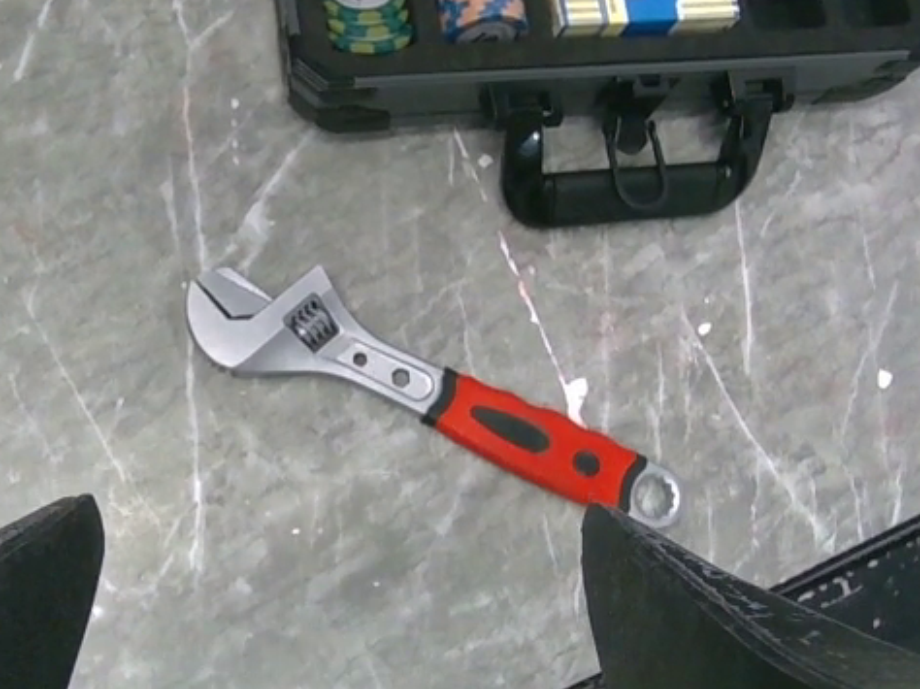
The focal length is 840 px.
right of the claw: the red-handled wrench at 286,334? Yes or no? No
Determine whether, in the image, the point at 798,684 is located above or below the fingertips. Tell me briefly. In the image, the point at 798,684 is below the fingertips.
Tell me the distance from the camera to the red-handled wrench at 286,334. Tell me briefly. Its depth is about 38.3 cm.
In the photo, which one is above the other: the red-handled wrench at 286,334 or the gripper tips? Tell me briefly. In the photo, the red-handled wrench at 286,334 is above the gripper tips.
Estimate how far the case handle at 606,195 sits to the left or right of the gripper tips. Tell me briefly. 11.8 cm to the right, more or less.
